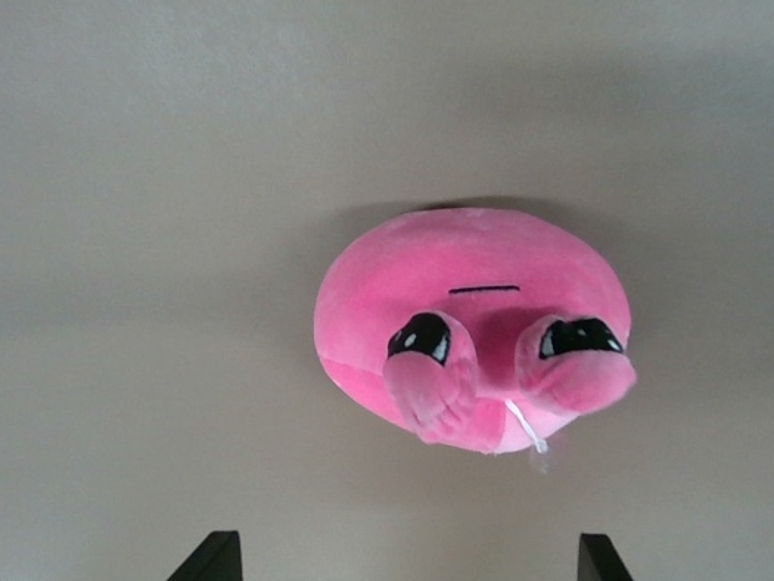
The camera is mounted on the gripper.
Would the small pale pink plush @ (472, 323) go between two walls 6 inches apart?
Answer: no
